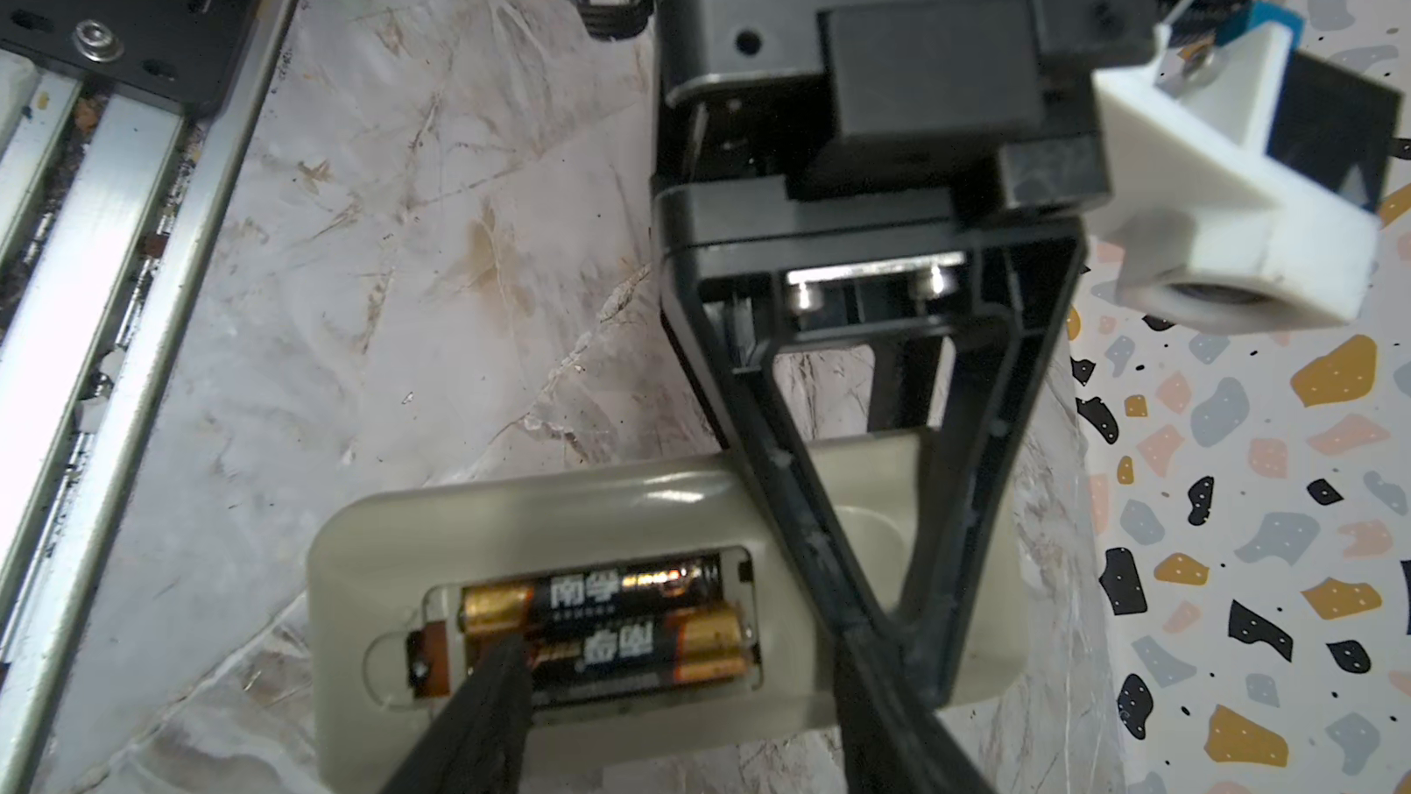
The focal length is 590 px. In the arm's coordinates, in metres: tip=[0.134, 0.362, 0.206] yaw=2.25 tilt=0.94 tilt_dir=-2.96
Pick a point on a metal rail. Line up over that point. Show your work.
Metal rail: at (50, 268)
Spot straight below the gripper: (655, 657)
Gap right in the image: about -0.133 m
Gap up in the image: about 0.101 m
Image right, in the arm's axes = (cos(yaw), sin(yaw)) = (cos(2.25), sin(2.25)) = (-0.628, 0.778)
Image up, in the arm's axes = (-sin(yaw), cos(yaw)) = (-0.778, -0.628)
Move = gap right * image right + gap up * image up = -0.133 * (-0.628, 0.778) + 0.101 * (-0.778, -0.628) = (0.005, -0.167) m
Goal = tip + move = (0.134, 0.362) + (0.005, -0.167) = (0.139, 0.195) m
Length of the move = sqrt(0.005^2 + (-0.167)^2) = 0.167 m
Lined up before the move (within 0.02 m)? 0.167 >= 0.02, so no
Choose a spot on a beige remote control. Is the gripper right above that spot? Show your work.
Beige remote control: at (586, 517)
Spot straight below the gripper: (655, 657)
Gap right in the image: about -0.011 m
Gap up in the image: about 0.021 m
Image right, in the arm's axes = (cos(yaw), sin(yaw)) = (cos(2.25), sin(2.25)) = (-0.628, 0.778)
Image up, in the arm's axes = (-sin(yaw), cos(yaw)) = (-0.778, -0.628)
Move = gap right * image right + gap up * image up = -0.011 * (-0.628, 0.778) + 0.021 * (-0.778, -0.628) = (-0.009, -0.022) m
Goal = tip + move = (0.134, 0.362) + (-0.009, -0.022) = (0.125, 0.340) m
Length of the move = sqrt((-0.009)^2 + (-0.022)^2) = 0.024 m
Lined up (within 0.02 m)? 0.024 >= 0.02, so no
